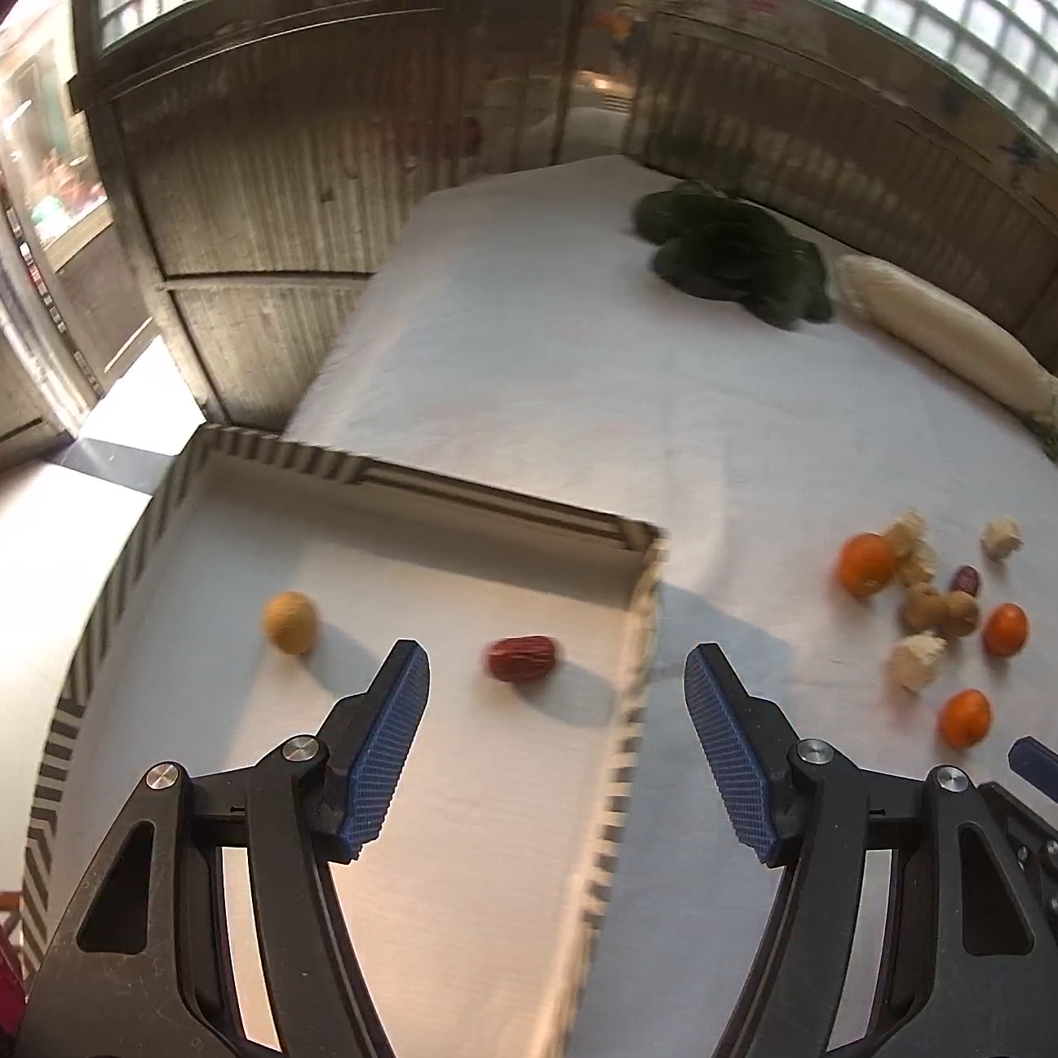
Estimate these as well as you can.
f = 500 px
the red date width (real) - 2.7 cm
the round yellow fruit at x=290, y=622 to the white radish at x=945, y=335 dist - 52.5 cm
